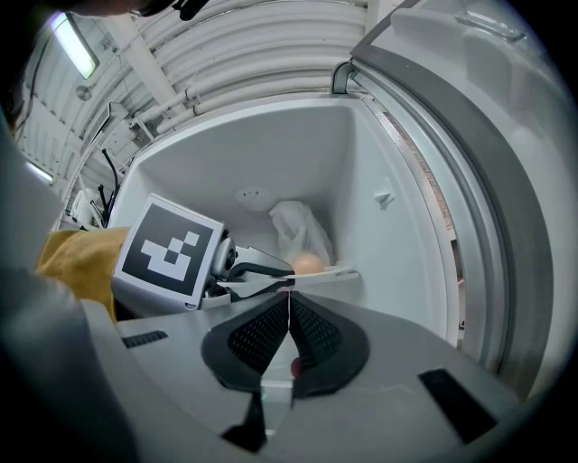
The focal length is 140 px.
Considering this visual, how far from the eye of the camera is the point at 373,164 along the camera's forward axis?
146 millimetres

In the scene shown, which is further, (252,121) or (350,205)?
(350,205)

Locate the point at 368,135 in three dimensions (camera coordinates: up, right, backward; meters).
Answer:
(0.116, 0.100, -0.140)

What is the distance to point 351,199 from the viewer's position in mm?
227

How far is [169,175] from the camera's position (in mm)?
228

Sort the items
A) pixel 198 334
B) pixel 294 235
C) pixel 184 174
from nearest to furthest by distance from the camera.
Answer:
pixel 198 334, pixel 184 174, pixel 294 235

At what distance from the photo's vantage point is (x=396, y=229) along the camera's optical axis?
122 millimetres

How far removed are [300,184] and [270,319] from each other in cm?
27.9

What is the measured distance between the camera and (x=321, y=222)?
0.393 meters

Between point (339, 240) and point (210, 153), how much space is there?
327 millimetres

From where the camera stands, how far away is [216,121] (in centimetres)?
16.3

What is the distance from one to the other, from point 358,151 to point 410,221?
0.130m

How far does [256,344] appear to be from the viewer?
0.205ft

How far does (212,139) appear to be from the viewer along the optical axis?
0.592ft

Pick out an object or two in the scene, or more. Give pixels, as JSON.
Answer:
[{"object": "plate", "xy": [334, 272]}]

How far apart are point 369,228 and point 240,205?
0.324 metres

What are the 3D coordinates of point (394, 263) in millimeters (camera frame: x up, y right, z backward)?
(-40, 116, -128)

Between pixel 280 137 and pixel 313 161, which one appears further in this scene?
pixel 313 161
